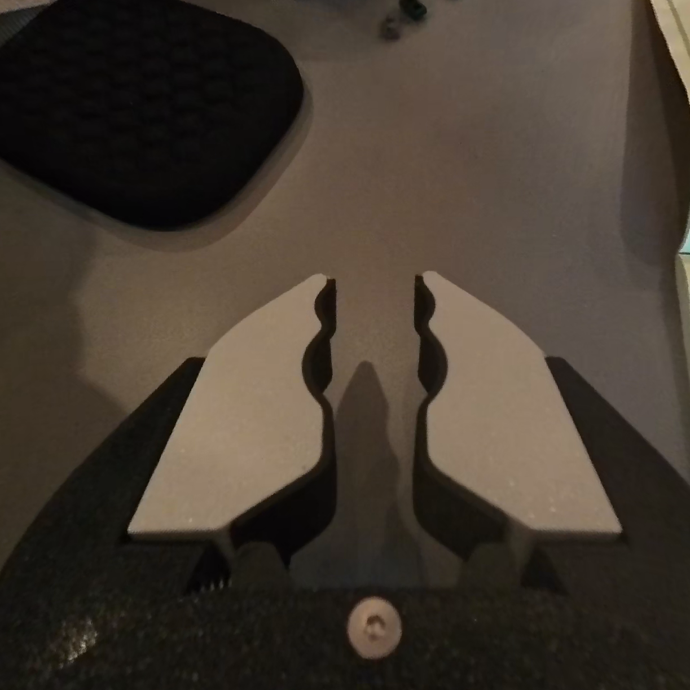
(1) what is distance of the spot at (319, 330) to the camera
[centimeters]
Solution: 10.3 cm
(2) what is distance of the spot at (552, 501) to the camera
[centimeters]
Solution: 6.7 cm
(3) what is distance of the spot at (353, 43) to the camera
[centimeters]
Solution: 24.1 cm
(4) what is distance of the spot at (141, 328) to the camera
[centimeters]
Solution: 20.6 cm
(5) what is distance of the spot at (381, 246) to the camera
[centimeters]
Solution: 19.8 cm
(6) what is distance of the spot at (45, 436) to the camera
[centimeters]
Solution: 19.7 cm
